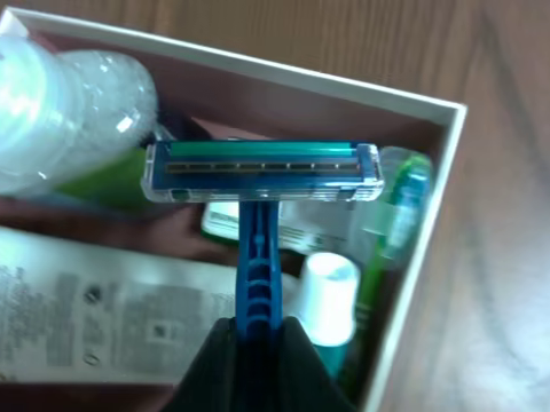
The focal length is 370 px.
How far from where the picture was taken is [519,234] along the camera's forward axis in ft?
0.642

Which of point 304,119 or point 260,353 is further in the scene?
point 304,119

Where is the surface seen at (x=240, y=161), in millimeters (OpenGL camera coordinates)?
(-9, 11, -91)

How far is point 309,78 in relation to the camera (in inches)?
5.13

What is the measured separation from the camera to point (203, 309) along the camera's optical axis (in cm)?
15.0

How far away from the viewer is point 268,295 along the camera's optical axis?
0.089m

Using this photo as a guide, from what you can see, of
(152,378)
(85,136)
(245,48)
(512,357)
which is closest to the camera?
(85,136)

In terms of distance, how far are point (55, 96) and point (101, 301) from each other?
0.079m

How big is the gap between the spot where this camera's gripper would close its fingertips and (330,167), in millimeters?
48

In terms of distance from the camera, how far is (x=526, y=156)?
20.2 cm

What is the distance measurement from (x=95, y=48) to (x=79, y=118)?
0.174 feet

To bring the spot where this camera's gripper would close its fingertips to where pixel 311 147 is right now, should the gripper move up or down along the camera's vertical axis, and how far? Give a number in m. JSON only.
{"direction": "up", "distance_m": 0.049}

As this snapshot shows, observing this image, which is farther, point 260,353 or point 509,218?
point 509,218

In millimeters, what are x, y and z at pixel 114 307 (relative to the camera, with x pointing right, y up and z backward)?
(-64, -41, -144)

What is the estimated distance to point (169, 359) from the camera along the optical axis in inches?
5.76

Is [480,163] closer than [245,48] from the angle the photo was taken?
Yes

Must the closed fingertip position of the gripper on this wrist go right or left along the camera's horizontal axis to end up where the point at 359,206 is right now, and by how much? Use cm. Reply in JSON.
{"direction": "right", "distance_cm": 3.6}

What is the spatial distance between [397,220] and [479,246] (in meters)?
0.103

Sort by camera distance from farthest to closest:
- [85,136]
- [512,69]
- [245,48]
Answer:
[245,48]
[512,69]
[85,136]

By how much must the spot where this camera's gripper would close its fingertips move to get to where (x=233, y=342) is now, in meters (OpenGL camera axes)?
(-0.001, 0.004, 0.015)

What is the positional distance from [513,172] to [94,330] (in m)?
0.215

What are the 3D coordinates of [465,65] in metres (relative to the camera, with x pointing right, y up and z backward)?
(0.106, 0.079, -0.215)

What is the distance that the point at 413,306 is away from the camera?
0.197 m

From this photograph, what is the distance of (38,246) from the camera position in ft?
0.468

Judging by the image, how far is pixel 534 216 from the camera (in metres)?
0.196

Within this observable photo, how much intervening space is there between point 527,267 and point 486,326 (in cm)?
3.6

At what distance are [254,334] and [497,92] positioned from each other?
20.0cm
